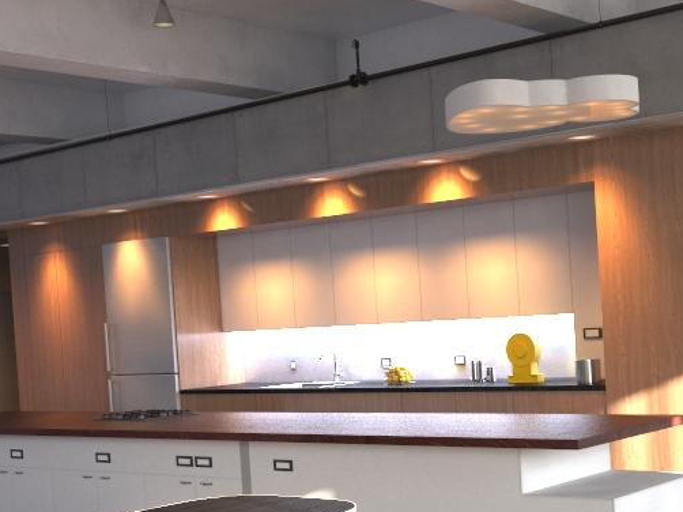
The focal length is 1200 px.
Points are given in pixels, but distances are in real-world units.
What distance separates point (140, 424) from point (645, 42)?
422 centimetres

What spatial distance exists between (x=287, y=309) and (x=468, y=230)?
214 centimetres

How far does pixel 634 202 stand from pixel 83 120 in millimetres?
6165

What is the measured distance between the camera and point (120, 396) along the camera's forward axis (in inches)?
457

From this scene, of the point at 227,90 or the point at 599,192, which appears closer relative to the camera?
the point at 599,192

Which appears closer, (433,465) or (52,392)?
(433,465)

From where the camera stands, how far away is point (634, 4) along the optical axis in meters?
8.51

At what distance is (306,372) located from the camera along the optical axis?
11100mm

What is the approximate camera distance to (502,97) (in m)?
6.20

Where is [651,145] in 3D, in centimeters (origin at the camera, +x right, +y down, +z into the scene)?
(203, -73, 784)

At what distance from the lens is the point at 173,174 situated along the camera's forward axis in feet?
34.0

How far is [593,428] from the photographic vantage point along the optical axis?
6119 millimetres

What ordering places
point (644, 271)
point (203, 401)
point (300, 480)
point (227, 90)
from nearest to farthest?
point (300, 480), point (644, 271), point (227, 90), point (203, 401)

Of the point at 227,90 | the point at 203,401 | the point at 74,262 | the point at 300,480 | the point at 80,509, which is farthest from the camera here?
the point at 74,262

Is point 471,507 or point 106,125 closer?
point 471,507

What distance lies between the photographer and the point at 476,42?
9.51 meters

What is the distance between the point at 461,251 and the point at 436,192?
71 centimetres

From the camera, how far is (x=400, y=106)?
867 centimetres

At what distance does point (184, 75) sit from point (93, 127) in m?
3.16

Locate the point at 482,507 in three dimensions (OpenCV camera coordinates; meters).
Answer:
(0.73, 1.31, 6.19)

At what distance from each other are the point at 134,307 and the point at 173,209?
103cm

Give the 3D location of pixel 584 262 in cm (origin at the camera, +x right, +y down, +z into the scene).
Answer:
(179, 4, 882)

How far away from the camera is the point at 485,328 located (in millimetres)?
9733
